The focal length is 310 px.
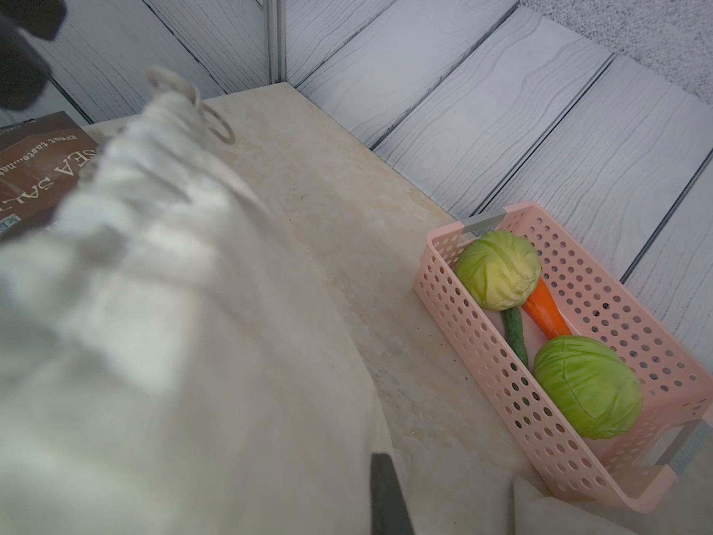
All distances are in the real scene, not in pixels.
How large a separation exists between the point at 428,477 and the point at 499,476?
73 millimetres

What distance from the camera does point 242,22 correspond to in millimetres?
580

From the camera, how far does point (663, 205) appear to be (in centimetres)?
34.7

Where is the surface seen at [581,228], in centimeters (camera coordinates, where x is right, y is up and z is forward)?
(29.6, 4.6, 39.9)

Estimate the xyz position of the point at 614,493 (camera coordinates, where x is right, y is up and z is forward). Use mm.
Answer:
(193, -158, 215)

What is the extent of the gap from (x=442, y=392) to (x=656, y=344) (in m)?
0.251

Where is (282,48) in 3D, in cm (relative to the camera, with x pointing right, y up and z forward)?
(-14.2, 39.4, 63.0)

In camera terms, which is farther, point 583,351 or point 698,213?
point 698,213

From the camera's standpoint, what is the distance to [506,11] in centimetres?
40.2

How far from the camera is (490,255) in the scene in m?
0.343

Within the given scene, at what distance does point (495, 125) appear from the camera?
0.439 m

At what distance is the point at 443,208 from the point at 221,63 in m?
0.474

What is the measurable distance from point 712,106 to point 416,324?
0.361m

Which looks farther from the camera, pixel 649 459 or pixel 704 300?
pixel 704 300

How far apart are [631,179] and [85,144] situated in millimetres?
644

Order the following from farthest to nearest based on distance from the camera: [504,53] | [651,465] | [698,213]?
[504,53] > [698,213] > [651,465]

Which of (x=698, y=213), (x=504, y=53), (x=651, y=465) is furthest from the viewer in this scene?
(x=504, y=53)

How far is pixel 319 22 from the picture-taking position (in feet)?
1.858

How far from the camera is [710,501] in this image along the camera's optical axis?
0.308 metres

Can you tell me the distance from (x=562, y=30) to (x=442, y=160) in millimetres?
194

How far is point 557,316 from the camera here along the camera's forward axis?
0.376m

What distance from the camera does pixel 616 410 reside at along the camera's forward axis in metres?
0.258

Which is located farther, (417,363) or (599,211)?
(599,211)
